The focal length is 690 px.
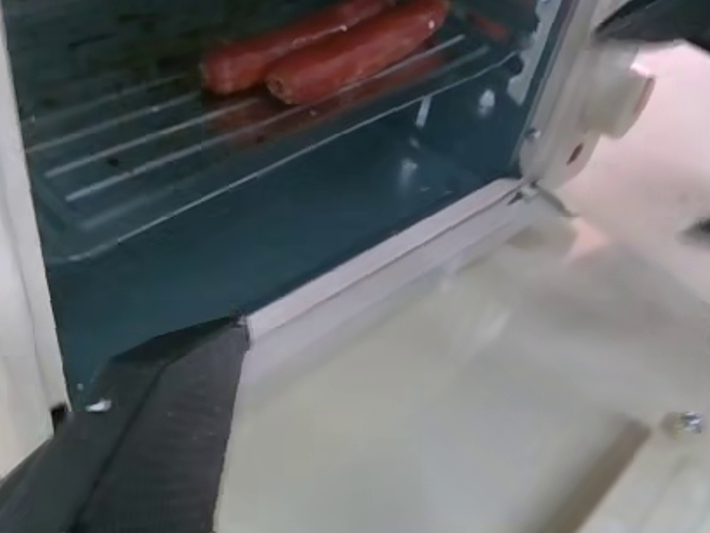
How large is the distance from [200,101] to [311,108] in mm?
46

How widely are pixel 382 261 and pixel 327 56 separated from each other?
3.56 inches

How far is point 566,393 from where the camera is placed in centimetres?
29.5

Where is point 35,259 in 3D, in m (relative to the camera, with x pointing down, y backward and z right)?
(-0.001, -0.157, -0.070)

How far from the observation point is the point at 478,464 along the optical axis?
0.262m

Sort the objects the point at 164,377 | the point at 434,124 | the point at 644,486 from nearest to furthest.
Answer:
the point at 164,377
the point at 644,486
the point at 434,124

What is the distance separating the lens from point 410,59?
0.313 meters

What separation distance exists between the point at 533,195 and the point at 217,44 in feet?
0.581

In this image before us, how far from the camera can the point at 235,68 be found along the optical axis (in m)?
0.285

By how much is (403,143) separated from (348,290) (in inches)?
4.59

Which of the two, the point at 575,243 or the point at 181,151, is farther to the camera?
the point at 575,243

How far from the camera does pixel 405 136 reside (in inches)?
14.99

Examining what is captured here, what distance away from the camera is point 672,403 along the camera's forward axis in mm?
299

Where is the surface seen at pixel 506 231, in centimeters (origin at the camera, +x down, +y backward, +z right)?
(-1.9, -37.1, 8.3)

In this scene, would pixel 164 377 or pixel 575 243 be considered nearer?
pixel 164 377

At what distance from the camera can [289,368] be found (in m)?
0.283

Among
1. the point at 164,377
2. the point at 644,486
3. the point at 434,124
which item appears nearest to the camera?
the point at 164,377

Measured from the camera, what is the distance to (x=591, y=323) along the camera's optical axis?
330mm

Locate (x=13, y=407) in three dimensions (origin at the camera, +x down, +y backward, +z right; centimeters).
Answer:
(3.6, -18.3, -8.7)

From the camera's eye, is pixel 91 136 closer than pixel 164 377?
No

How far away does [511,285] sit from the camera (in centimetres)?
34.1

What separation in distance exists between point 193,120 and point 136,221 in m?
0.060

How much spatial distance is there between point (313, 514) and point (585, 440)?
0.386 feet
